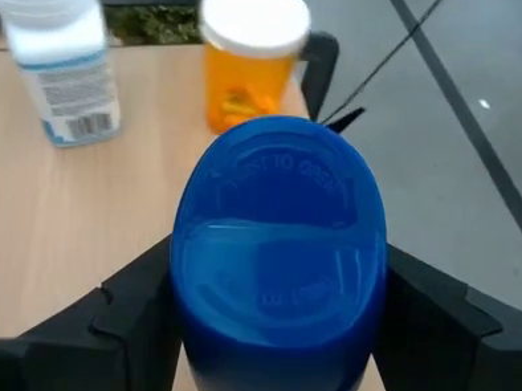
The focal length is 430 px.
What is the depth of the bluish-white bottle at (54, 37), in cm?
16.2
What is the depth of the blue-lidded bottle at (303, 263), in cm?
7.8
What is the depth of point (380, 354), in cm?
8.9
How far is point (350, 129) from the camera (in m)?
1.492
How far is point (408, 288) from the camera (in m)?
0.077
